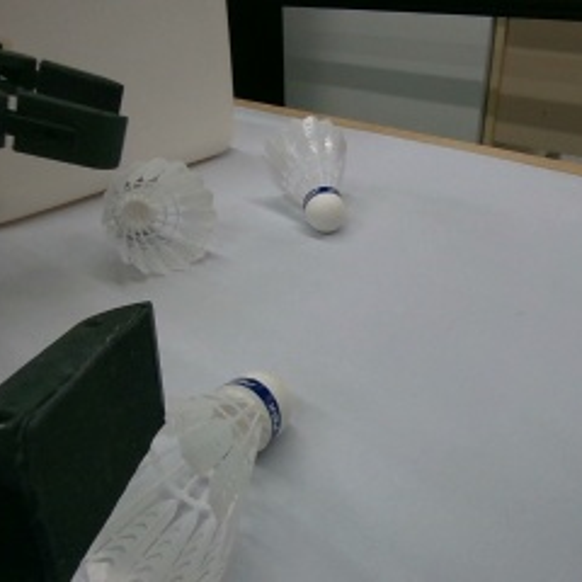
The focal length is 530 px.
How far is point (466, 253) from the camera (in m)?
0.318
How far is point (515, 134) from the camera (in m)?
1.484
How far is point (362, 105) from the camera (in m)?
1.696
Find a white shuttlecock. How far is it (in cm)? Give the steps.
Location: (158, 209)
Edge pixels: (136, 166), (186, 266)
Apparent size = √((186 − 136)² + (266 − 166)²) = 112 px
Actual size ≈ 6.1 cm
Depth = focal length × actual size ÷ apparent size = 530 × 6.1 ÷ 112 = 28.9 cm
